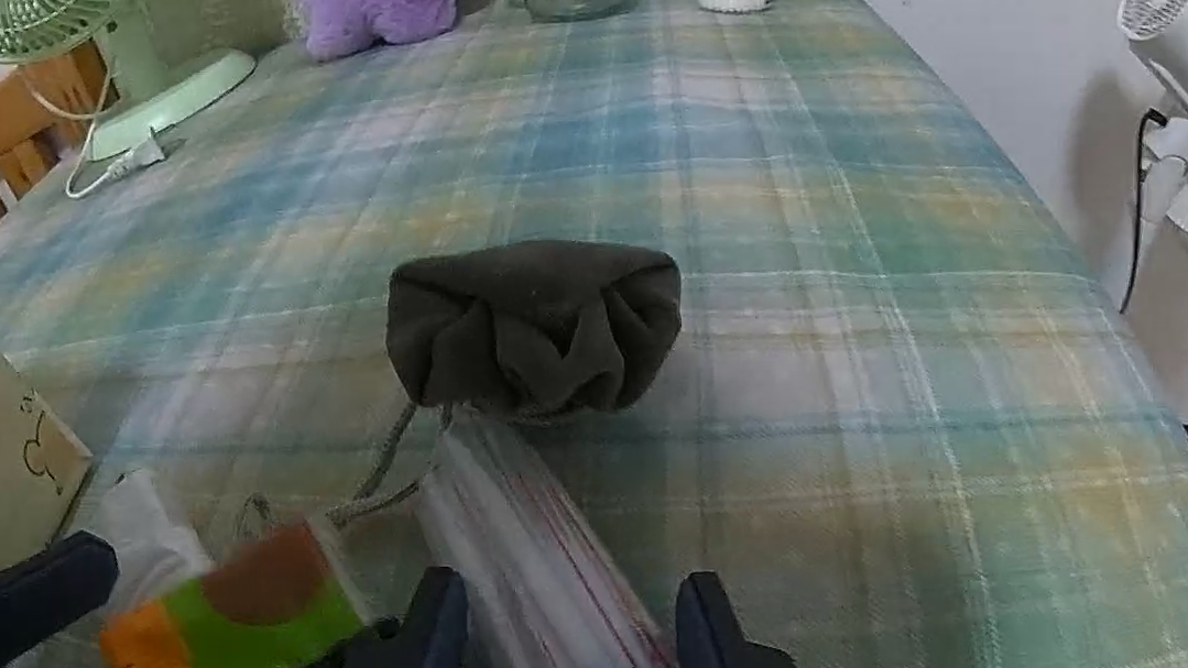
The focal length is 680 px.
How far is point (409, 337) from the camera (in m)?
0.13
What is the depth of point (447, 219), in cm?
24.3
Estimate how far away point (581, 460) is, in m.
0.16
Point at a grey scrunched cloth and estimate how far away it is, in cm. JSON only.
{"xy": [535, 326], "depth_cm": 12.4}
